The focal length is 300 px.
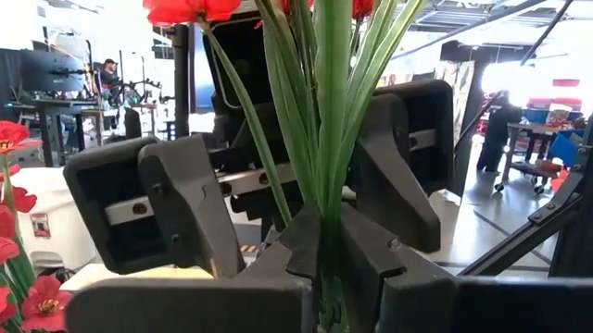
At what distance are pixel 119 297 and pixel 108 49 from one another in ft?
14.914

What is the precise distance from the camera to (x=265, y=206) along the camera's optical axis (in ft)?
0.529

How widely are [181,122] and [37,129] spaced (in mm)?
3548

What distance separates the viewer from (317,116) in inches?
4.08

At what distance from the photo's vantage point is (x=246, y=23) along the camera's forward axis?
0.145 m

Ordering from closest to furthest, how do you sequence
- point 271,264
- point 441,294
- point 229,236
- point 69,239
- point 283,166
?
point 441,294 < point 271,264 < point 229,236 < point 283,166 < point 69,239

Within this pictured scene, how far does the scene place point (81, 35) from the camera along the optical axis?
11.545 ft

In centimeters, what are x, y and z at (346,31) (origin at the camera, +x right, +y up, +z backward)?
(1.5, 4.3, -9.3)

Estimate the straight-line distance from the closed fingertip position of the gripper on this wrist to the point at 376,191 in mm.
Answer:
23

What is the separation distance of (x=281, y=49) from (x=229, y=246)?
0.221 ft

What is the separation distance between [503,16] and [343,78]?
4659 mm

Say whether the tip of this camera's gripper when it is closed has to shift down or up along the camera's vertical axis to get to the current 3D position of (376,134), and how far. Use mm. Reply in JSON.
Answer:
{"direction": "up", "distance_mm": 34}

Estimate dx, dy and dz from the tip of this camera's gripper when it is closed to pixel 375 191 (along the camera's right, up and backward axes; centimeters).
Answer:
(1.9, 1.0, -0.6)

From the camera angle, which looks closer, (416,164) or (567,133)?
(416,164)

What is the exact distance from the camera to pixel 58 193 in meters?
1.776

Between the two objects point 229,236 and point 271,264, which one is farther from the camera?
point 229,236

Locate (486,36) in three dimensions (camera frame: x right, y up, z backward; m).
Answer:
(2.374, 1.679, -3.749)

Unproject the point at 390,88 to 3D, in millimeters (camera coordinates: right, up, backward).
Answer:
(46, 41, -150)

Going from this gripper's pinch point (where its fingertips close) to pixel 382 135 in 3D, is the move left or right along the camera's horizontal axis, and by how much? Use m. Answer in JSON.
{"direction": "right", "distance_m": 0.025}

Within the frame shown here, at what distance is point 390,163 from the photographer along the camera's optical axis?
11.2 cm

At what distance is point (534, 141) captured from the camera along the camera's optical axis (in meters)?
3.726

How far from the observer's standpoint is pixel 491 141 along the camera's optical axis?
397.9 cm

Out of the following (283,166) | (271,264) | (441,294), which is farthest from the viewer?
(283,166)

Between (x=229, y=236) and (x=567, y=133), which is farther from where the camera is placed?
(x=567, y=133)

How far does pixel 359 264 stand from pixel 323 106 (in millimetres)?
50

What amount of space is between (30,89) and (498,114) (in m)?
5.568

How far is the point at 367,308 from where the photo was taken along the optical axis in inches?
2.81
